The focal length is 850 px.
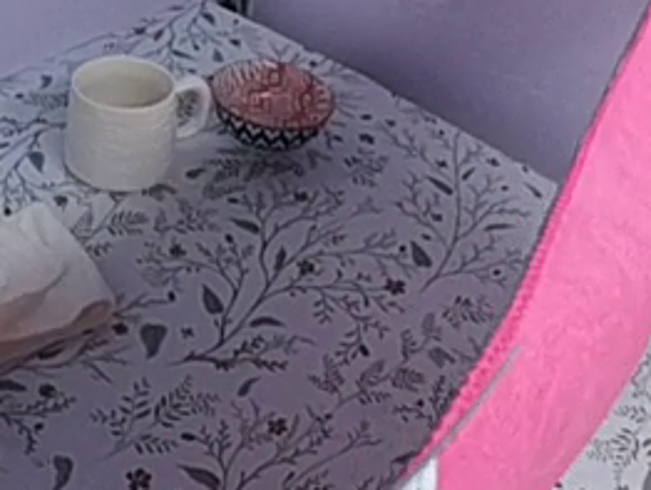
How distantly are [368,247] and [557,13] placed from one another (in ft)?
1.10

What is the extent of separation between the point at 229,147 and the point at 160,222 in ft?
0.43

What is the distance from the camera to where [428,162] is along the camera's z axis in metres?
0.84

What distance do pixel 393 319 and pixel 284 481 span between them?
0.590 ft

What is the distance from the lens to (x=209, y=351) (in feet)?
2.00

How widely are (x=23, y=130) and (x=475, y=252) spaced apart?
43.3cm

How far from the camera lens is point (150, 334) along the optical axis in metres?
0.61

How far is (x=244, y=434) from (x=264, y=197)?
0.836 feet

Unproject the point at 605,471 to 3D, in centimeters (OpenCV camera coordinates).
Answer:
(21.4, 16.6, 60.2)

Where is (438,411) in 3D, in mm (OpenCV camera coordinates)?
(85, 121, 614)

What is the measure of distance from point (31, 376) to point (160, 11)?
0.56 m

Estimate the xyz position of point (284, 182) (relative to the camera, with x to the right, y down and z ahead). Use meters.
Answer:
(-0.037, -0.057, 0.773)

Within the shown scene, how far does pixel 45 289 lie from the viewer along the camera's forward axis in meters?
0.60

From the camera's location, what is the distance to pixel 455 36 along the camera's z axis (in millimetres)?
926

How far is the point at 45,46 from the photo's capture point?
84.2cm

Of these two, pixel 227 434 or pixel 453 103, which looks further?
pixel 453 103

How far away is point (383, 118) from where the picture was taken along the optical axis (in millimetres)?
891

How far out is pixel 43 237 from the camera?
63.6 centimetres

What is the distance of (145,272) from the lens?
65.4 cm
